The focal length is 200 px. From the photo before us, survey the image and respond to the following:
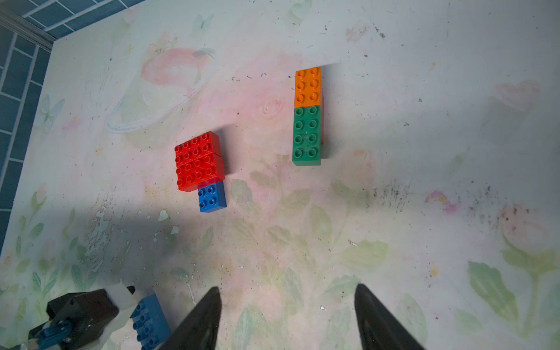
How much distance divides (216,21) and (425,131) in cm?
39.8

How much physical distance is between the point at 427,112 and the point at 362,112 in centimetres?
7.0

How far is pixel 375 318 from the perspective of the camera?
72mm

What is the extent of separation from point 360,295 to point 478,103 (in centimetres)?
25.9

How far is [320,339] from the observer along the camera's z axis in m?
0.224

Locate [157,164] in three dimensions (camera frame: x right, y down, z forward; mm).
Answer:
(-225, -28, 355)

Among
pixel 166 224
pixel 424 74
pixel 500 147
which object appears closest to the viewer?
pixel 500 147

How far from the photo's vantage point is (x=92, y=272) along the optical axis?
0.358 metres

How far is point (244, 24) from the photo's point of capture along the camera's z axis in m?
0.349

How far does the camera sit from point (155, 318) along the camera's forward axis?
28.0 centimetres

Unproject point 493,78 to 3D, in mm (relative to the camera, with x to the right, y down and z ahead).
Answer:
(233, -106, 218)

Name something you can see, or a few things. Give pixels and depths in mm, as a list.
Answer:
- dark blue brick (212, 197): 277 mm
- orange brick (308, 86): 241 mm
- green brick (305, 136): 232 mm

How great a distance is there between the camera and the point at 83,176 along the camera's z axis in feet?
1.371

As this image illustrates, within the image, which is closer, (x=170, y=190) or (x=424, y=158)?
(x=424, y=158)

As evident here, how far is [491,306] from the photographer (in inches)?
7.28

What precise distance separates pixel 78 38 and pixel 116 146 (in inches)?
15.54

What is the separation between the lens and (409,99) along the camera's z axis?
0.789 feet

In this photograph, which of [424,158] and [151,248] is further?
[151,248]
